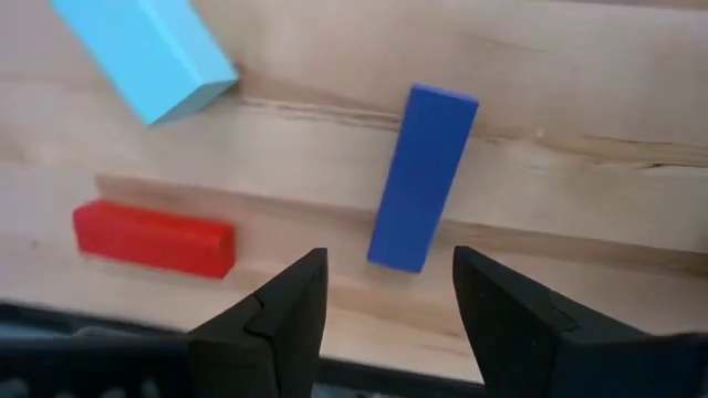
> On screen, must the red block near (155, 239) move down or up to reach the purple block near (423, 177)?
up
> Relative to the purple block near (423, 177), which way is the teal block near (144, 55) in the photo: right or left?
left
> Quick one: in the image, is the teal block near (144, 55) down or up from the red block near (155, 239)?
up
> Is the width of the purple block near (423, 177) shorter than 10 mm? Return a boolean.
false
